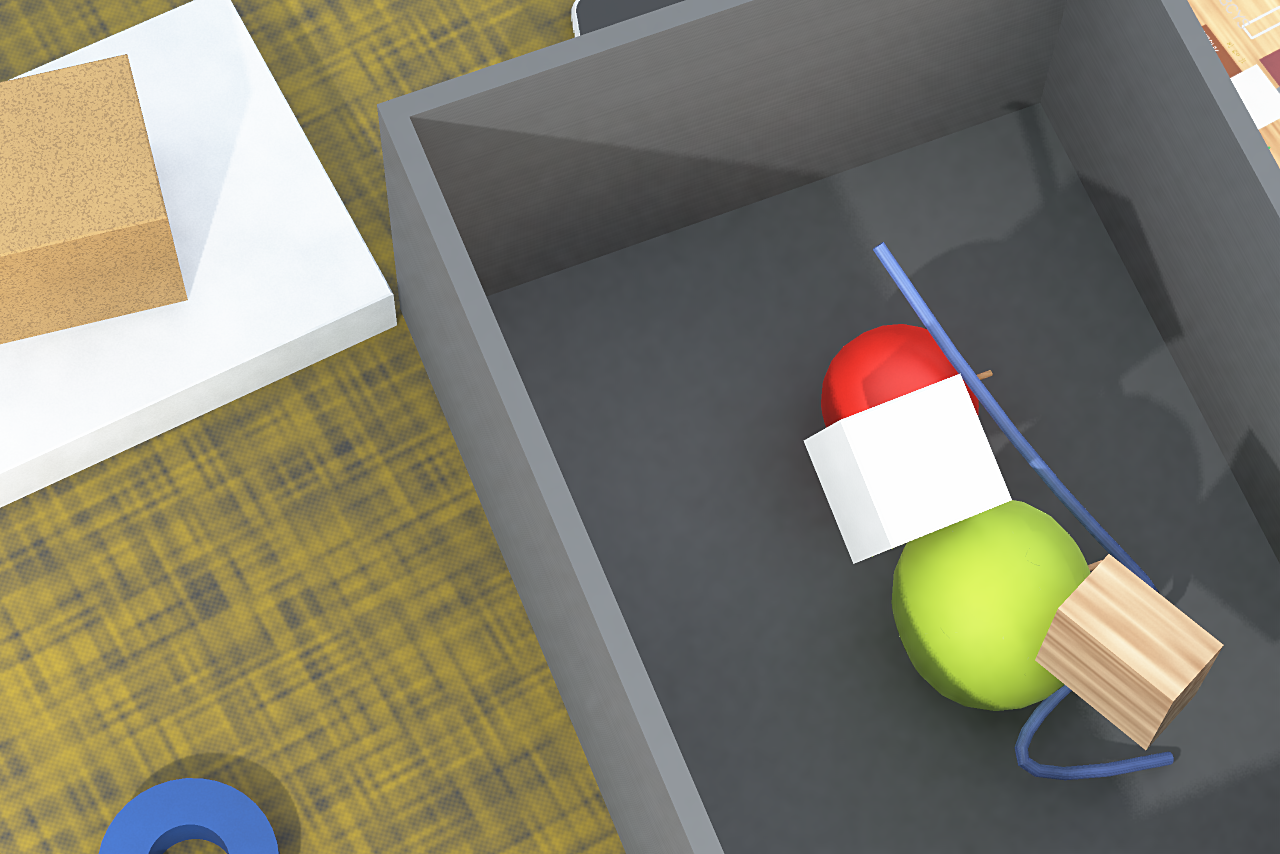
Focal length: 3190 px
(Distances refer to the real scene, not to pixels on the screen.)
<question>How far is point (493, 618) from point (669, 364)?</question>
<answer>13 centimeters</answer>
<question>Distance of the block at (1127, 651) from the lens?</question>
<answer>115 centimeters</answer>
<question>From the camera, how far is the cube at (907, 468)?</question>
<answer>116 centimeters</answer>
